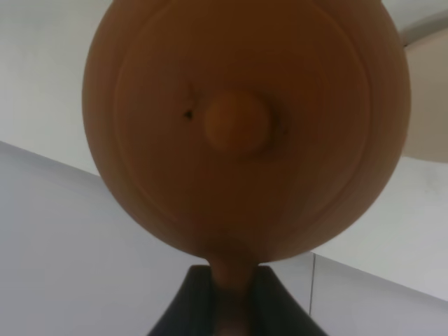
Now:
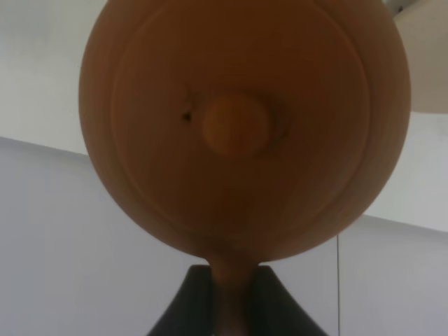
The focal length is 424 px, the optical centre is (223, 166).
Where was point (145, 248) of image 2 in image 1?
[106, 270]
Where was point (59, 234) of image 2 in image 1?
[15, 242]
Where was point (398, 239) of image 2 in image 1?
[370, 292]
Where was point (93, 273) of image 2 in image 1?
[45, 290]
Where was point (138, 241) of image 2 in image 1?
[99, 261]
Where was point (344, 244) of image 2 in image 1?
[314, 291]
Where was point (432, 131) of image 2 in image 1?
[417, 182]
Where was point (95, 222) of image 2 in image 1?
[56, 235]
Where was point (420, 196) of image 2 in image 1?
[397, 249]
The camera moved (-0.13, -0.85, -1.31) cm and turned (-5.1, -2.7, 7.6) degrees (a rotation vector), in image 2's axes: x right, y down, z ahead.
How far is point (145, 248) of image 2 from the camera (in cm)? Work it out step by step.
Same point in image 1: (106, 270)
Lens distortion: small
Without the rotation = (106, 270) rotated by (5.1, 2.7, -7.6) degrees = (141, 243)
Shift in y = 243 − 248 = -5 px, too small to triangulate
Depth by eye ≈ 38.9 cm
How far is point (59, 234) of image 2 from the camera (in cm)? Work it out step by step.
Same point in image 1: (15, 242)
Lens distortion: small
Without the rotation = (15, 242) rotated by (5.1, 2.7, -7.6) degrees = (51, 227)
Shift in x = 51 − 59 = -8 px, too small to triangulate
Depth by eye ≈ 37.9 cm
